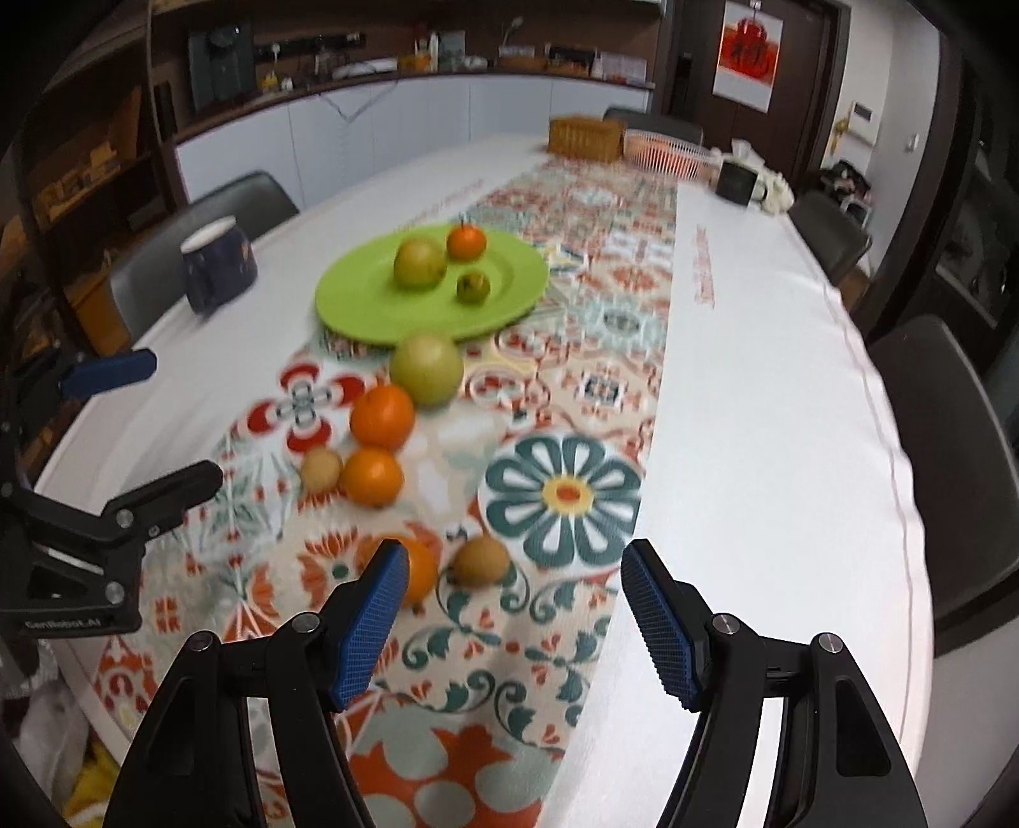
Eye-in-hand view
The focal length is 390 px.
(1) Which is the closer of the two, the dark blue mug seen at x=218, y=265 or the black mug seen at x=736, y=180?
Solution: dark blue mug
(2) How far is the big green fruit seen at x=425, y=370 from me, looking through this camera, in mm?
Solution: 235
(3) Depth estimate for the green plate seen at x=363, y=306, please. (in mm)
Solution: 322
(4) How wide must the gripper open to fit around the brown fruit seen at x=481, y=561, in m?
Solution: 0.025
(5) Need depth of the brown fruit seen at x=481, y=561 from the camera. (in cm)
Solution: 17.8
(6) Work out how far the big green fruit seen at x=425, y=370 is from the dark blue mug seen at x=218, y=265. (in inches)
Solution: 12.7
